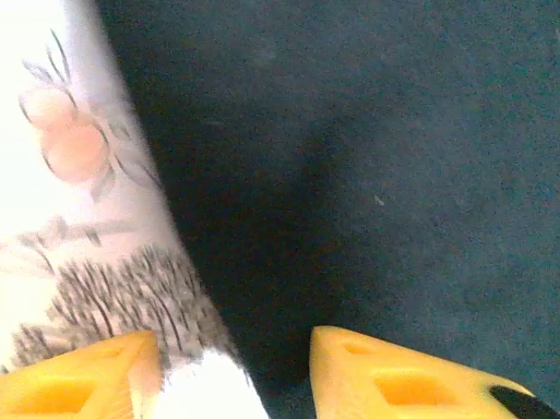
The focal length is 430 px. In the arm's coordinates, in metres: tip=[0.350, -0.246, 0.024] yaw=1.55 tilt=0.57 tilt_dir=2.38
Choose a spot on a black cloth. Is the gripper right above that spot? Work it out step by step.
Black cloth: at (396, 124)
Spot straight below the gripper: (222, 336)
Offset right in the image ≈ 0.045 m
Offset up in the image ≈ 0.050 m
Image right, in the arm's axes = (cos(yaw), sin(yaw)) = (cos(1.55), sin(1.55)) = (0.021, 1.000)
Image up, in the arm's axes = (-sin(yaw), cos(yaw)) = (-1.000, 0.021)
Move = offset right × image right + offset up × image up = 0.045 × (0.021, 1.000) + 0.050 × (-1.000, 0.021) = (-0.049, 0.046) m
Goal = tip + move = (0.350, -0.246) + (-0.049, 0.046) = (0.301, -0.200) m
Distance to move = √((-0.049)² + 0.046²) = 0.067 m
Lined up (within 0.02 m)? 0.067 ≥ 0.02, so no
